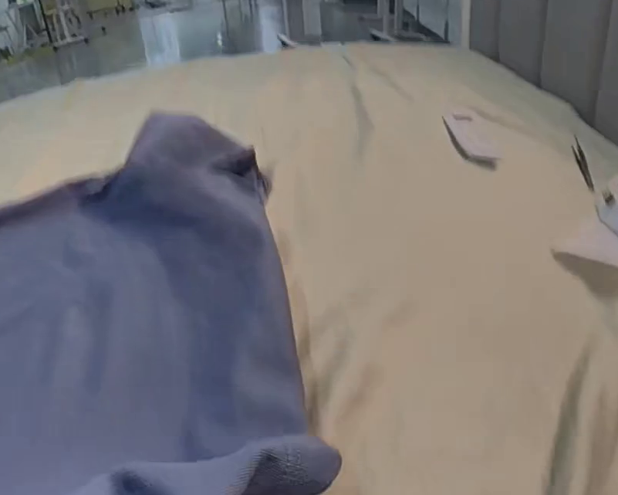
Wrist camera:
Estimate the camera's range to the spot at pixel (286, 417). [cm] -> 22.8 cm
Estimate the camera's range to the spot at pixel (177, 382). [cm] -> 25.9 cm
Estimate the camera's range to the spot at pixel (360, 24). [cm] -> 401.7 cm
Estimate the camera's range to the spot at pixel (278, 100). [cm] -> 66.7 cm
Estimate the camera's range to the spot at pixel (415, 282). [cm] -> 34.0 cm
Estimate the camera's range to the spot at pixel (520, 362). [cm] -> 28.1 cm
